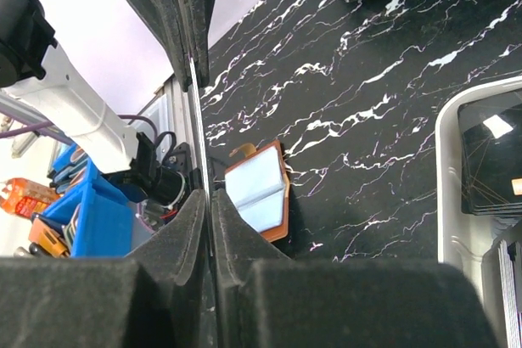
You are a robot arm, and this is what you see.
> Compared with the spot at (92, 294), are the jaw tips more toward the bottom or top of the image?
top
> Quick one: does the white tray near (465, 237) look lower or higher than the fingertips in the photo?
lower
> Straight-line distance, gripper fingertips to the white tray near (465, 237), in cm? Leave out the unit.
24.9
